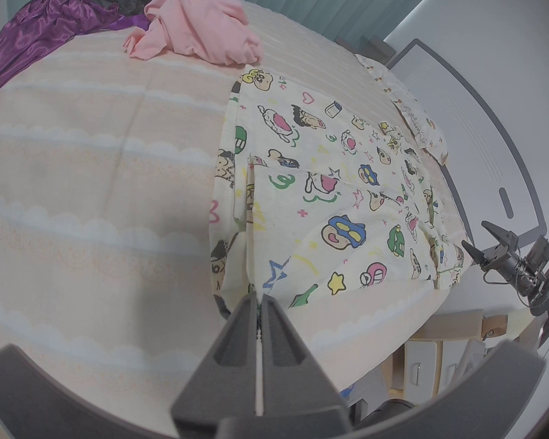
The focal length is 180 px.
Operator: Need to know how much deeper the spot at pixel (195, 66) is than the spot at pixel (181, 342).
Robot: 86 mm
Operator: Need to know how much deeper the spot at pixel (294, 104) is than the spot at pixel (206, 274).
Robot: 115 mm
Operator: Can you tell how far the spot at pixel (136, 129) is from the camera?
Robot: 119 mm
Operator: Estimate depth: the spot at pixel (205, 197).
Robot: 132 mm
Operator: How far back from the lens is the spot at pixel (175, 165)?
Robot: 128 mm
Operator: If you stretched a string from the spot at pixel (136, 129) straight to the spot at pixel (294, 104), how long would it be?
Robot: 208 mm
